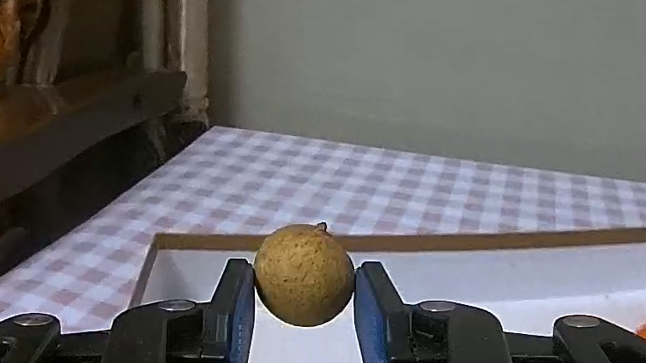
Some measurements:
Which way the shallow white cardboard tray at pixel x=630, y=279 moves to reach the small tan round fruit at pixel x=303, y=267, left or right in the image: left.
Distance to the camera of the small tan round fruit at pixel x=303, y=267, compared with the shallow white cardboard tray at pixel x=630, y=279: closer.
